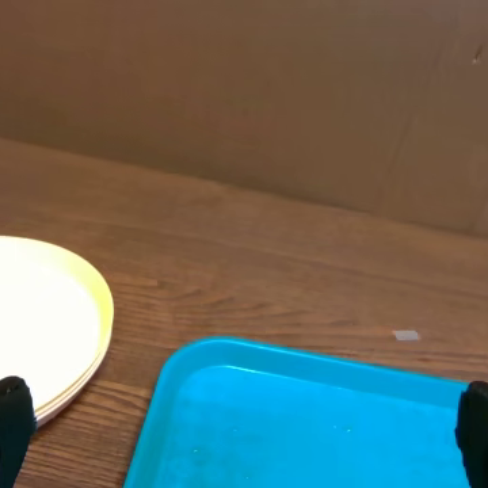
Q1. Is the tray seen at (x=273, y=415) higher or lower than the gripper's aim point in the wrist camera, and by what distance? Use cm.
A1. down 15.8

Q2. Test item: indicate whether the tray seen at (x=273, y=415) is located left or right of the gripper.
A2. right

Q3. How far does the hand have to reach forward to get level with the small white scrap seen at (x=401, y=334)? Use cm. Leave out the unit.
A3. 25.5

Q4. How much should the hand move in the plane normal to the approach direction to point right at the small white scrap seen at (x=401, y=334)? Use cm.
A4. right 14.2 and down 17.7

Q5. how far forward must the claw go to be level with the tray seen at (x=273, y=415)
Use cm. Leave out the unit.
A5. 14.2

